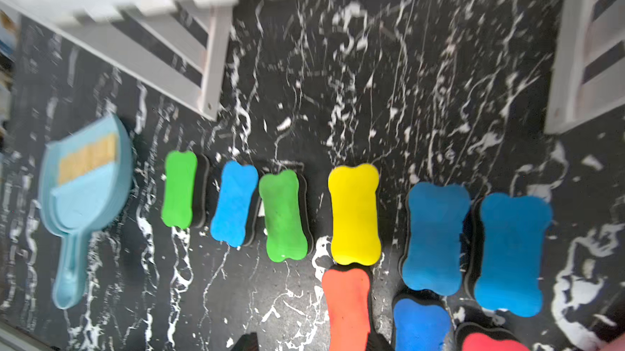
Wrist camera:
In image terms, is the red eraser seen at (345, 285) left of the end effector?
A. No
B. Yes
A
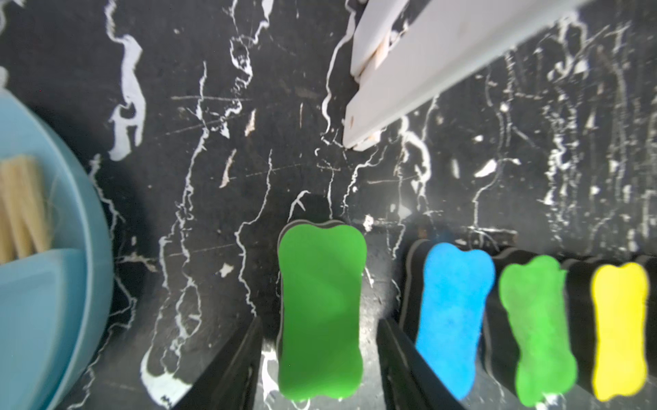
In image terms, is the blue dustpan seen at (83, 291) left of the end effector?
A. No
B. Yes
B
